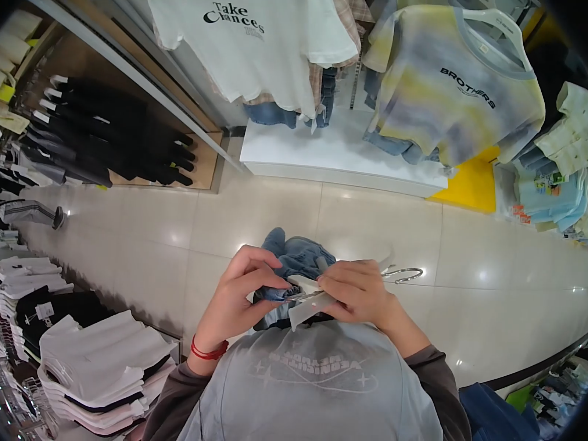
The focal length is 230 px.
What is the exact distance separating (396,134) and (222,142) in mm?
1108

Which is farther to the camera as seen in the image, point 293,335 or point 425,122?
point 425,122

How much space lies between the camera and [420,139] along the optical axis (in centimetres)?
55.6

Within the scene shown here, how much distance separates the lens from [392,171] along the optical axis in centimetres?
99.0

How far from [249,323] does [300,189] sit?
108.7 centimetres

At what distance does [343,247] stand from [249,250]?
1.122 m

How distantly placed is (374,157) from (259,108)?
57.3cm

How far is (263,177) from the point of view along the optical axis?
129.8cm

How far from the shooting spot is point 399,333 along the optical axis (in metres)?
0.274

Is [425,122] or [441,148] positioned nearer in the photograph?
[425,122]

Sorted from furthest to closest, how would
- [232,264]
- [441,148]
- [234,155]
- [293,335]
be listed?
[234,155] → [441,148] → [293,335] → [232,264]

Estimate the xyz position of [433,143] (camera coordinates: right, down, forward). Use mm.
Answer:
(400, -223, 530)

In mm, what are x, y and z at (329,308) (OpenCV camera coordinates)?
(41, 99, 241)

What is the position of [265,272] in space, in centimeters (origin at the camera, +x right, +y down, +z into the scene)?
(-2.9, 5.4, 23.1)

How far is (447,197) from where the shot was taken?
1.232 m

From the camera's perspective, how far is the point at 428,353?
0.882ft

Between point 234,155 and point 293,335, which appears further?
point 234,155

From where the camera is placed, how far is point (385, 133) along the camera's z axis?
1.950ft

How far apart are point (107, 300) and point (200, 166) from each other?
1.480 m

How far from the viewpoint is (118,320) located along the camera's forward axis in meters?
0.834

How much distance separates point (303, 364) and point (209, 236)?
4.146 ft

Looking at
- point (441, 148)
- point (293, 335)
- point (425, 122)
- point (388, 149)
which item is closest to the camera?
point (293, 335)

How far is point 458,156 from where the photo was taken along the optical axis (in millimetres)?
524
